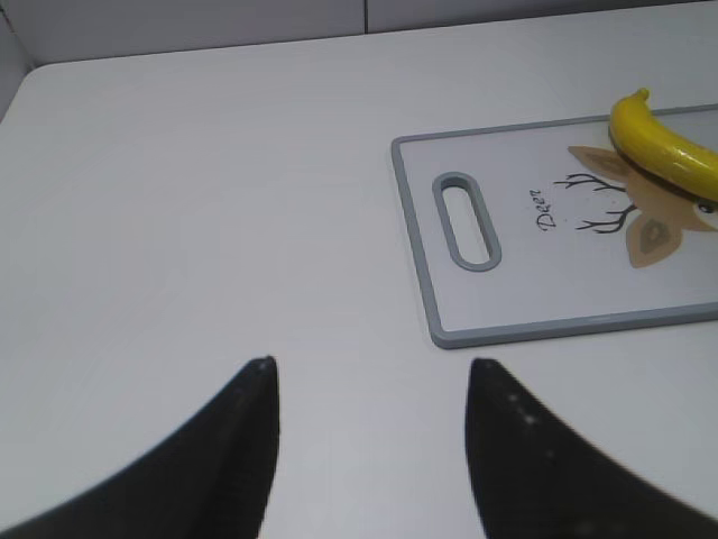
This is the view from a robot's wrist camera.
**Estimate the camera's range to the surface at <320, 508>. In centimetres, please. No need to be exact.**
32 cm

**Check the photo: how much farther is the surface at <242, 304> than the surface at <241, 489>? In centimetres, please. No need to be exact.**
32 cm

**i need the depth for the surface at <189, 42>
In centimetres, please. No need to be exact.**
64 cm

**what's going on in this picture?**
a gripper's two dark fingers are over a white table, with a yellow banana lying on a grey-edged board that has an animal drawing on it.

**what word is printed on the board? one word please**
deer

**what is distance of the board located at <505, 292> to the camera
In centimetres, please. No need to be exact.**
40 cm

